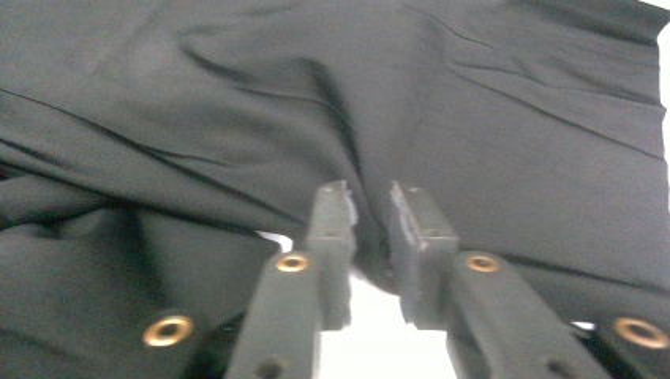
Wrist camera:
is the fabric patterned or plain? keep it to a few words plain, no visible print
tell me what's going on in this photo a gripper with two grey jaws is reaching in from the bottom of the view, with brass-coloured rings on its parts. in front of it a large piece of dark fabric is spread out with folds and wrinkles. a bright white surface shows through between the jaws and at the right edge.
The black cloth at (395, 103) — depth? About 19.2 cm
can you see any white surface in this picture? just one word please yes
